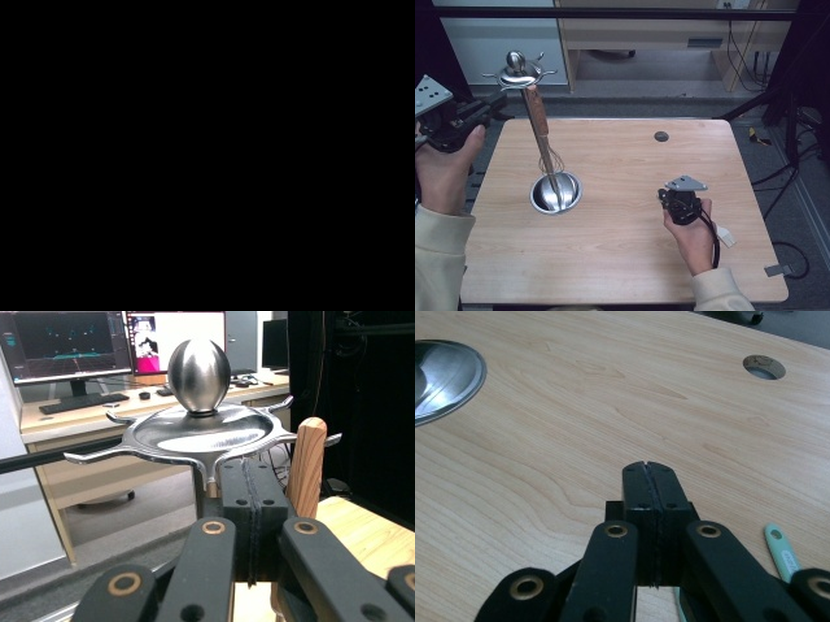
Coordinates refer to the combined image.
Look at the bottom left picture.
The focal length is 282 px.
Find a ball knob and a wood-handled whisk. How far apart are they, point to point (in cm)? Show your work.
Ball knob: at (199, 365), depth: about 13.7 cm
Wood-handled whisk: at (306, 467), depth: about 13.9 cm
Offset across the image: about 7.3 cm
Depth offset = 13.9 - 13.7 = 0.2 cm
Total distance = sqrt(offset across the image^2 + depth offset^2) = sqrt(7.3^2 + 0.2^2) = 7.3 cm
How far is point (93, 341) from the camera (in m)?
1.495
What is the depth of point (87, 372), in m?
1.530
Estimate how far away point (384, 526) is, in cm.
66.3
